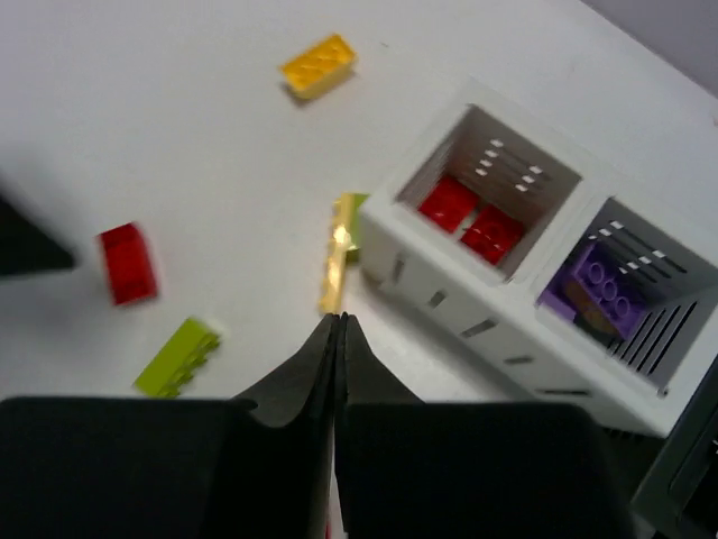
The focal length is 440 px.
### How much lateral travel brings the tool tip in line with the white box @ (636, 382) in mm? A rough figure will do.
142 mm to the right

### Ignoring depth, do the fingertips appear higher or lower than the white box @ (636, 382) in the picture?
higher

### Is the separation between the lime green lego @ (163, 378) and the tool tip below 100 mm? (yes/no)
no

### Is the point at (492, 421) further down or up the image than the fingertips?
down

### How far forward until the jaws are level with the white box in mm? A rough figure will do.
13 mm

